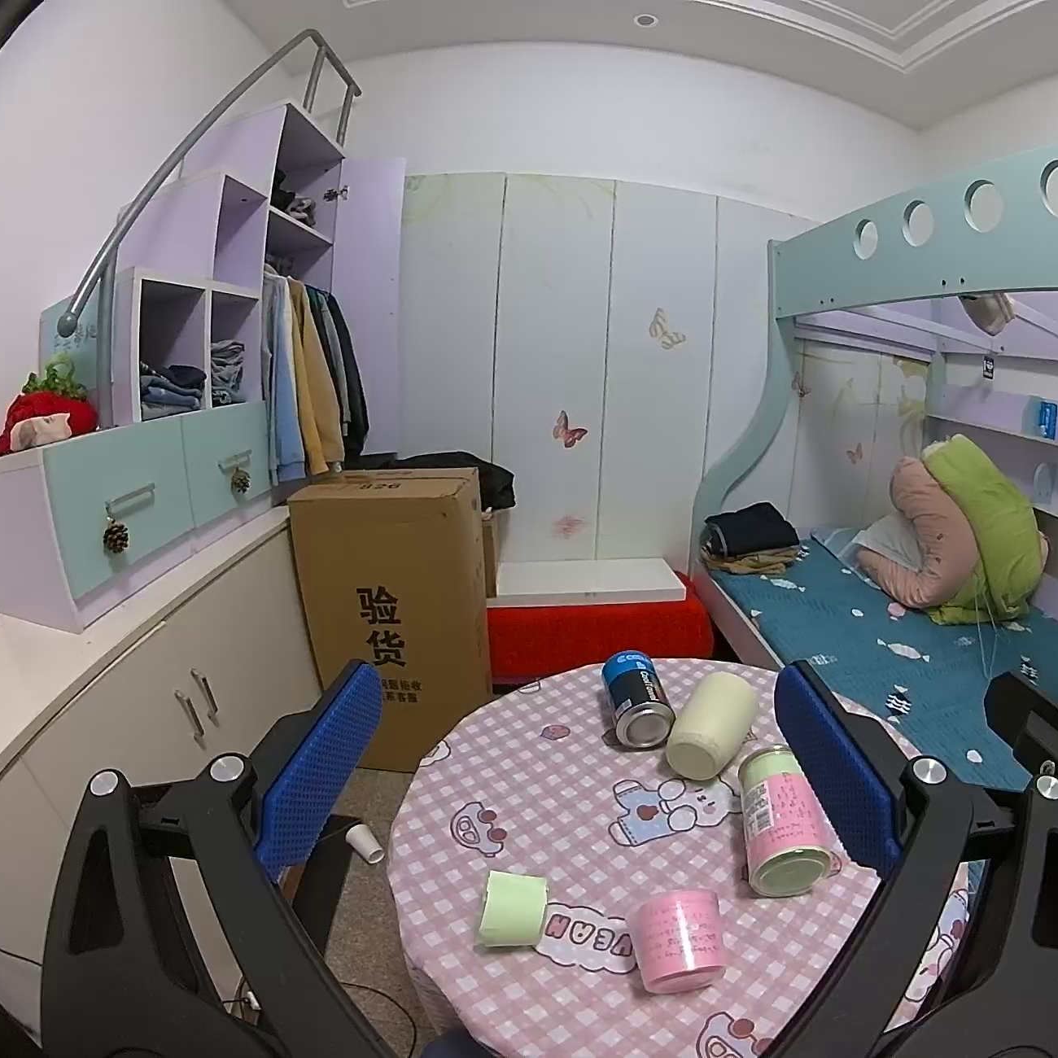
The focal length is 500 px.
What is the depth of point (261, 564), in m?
0.935
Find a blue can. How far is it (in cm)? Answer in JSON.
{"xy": [643, 714], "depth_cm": 47.9}
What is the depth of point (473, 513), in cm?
123.5
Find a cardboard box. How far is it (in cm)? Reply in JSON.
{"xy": [385, 545], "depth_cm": 106.9}
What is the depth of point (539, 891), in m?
0.276
